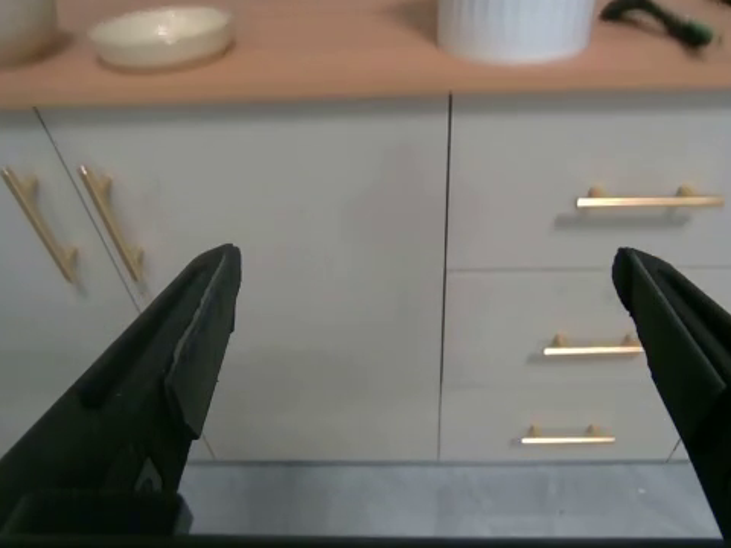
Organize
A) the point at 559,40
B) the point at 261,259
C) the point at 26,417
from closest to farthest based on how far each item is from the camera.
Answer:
the point at 559,40
the point at 261,259
the point at 26,417

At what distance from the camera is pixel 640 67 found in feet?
1.296

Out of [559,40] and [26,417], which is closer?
[559,40]

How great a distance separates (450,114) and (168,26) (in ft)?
1.005

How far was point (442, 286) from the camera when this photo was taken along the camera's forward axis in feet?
1.851

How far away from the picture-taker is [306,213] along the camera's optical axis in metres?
0.513

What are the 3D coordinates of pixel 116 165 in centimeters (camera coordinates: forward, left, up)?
(49.3, 23.8, 10.5)

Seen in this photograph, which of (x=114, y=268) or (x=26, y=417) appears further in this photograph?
(x=26, y=417)

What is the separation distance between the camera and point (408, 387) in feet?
2.249

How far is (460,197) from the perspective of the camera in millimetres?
486

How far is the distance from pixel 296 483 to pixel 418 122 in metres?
0.736

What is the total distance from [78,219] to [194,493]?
2.009 feet

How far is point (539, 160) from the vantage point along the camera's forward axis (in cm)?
45.6

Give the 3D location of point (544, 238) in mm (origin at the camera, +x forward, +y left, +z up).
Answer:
(514, -190, 38)

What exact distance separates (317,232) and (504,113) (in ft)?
0.721

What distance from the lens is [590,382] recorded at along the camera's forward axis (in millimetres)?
667

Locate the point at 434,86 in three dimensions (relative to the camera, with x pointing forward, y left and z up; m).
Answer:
(0.402, -0.057, 0.153)

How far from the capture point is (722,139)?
43.3cm

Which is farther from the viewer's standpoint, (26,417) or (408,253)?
(26,417)

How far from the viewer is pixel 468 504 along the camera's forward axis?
2.814ft

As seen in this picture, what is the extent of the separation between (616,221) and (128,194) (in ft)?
1.630

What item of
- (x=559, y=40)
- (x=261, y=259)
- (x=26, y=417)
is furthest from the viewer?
(x=26, y=417)

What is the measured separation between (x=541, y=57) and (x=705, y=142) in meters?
0.181
